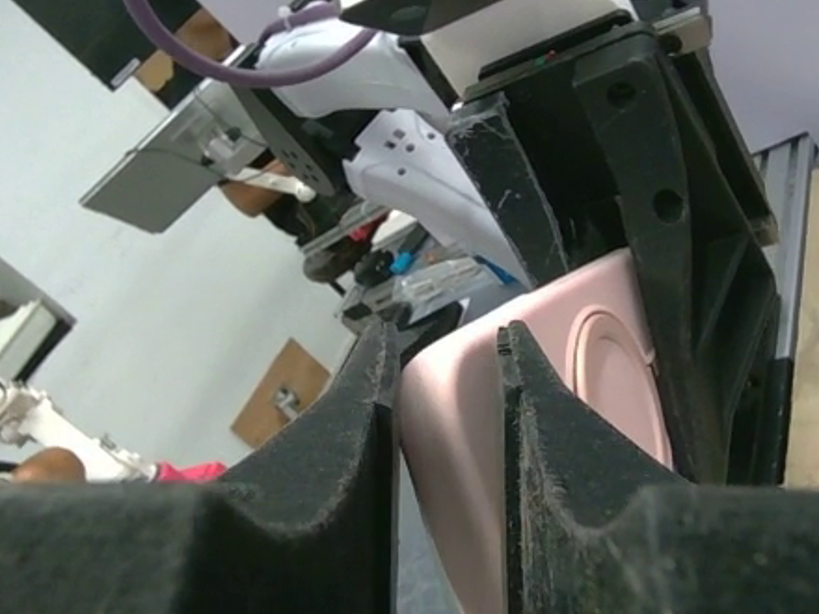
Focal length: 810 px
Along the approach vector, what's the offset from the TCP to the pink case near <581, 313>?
Around 2.6 centimeters

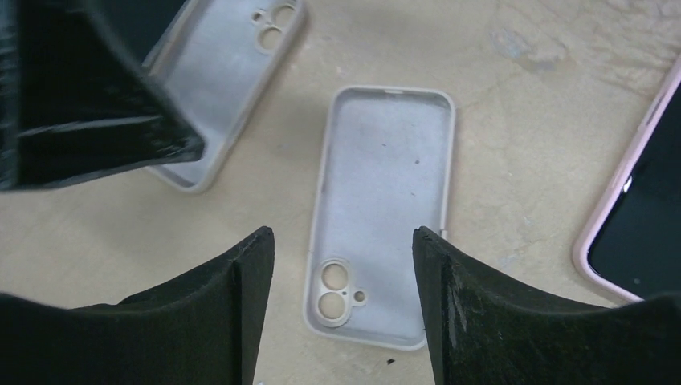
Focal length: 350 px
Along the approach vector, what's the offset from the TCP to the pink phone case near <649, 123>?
Around 6.4 centimeters

